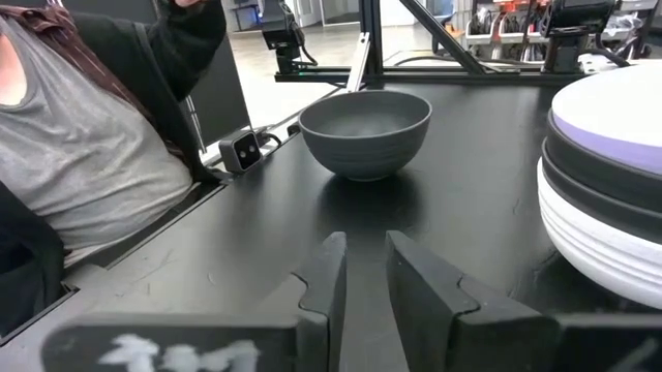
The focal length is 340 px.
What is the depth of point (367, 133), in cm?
43.6
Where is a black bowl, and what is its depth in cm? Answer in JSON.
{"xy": [364, 127], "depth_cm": 43.9}
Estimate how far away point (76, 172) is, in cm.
44.6
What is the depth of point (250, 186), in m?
0.420
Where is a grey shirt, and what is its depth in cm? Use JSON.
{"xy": [90, 171], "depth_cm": 45.9}
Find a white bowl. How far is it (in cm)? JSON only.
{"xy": [612, 256], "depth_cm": 18.2}
